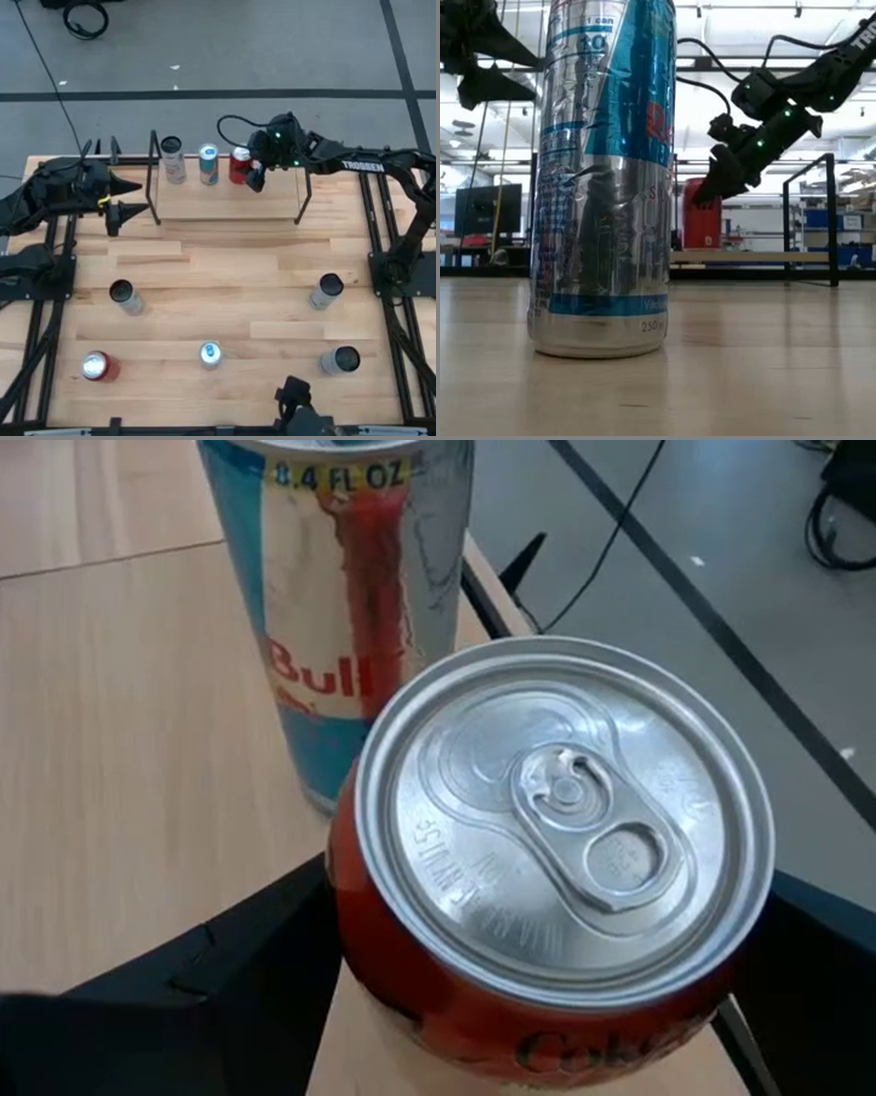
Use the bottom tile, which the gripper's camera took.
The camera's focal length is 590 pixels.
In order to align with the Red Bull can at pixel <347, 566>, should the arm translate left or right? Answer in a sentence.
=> Horizontally, the Red Bull can at pixel <347, 566> is offset from the gripper to the left.
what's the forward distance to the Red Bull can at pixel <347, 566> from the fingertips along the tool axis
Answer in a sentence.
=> The fingertips would come level with the Red Bull can at pixel <347, 566> after a forward move of 0.024 m.
